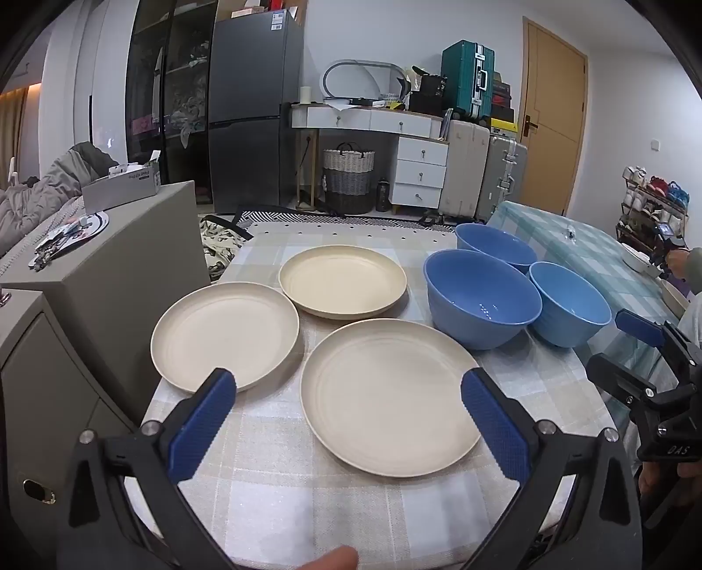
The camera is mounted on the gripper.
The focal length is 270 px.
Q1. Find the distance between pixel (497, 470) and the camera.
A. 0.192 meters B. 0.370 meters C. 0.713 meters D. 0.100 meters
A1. A. 0.192 meters

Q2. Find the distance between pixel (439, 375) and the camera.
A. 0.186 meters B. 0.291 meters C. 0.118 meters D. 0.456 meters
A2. B. 0.291 meters

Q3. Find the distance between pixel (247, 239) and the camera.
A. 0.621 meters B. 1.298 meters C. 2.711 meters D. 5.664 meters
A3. B. 1.298 meters

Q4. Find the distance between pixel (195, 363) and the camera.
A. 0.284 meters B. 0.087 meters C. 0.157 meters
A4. A. 0.284 meters

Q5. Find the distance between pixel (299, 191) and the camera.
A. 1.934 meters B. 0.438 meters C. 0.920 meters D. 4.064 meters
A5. A. 1.934 meters

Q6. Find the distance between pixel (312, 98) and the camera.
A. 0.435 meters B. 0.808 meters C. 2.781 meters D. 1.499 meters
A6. D. 1.499 meters

